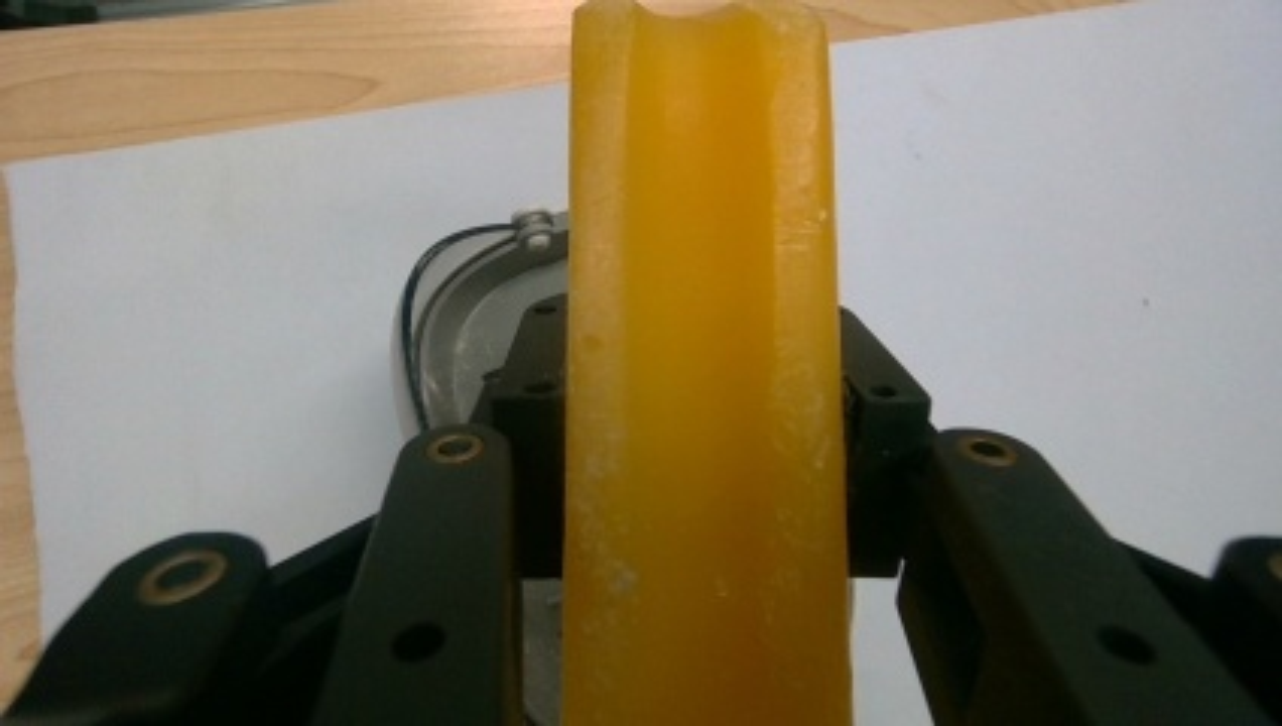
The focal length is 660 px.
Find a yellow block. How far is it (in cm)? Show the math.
Location: (706, 455)
Edge pixels: (569, 363), (839, 363)
Size in the image = 839 - 569 = 270 px
Physical size ≈ 3.1 cm
Depth = focal length × physical size / size in the image = 660 × 3.1 / 270 = 7.6 cm
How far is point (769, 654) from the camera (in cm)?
7.0
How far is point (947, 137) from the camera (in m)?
0.249
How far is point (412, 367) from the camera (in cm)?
15.4
